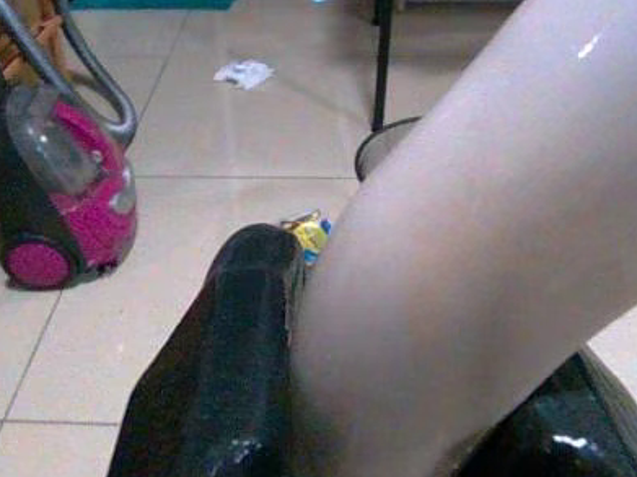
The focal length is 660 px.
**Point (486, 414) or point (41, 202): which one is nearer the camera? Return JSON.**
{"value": "point (486, 414)"}

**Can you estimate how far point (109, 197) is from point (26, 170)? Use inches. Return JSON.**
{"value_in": 5}

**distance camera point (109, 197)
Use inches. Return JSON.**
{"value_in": 40}

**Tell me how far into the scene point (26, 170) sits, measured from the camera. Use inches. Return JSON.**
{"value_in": 37}

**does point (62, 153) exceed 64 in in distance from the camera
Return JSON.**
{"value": false}

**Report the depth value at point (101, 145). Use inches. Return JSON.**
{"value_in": 40}

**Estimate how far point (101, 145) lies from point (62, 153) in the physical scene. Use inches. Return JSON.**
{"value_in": 3}

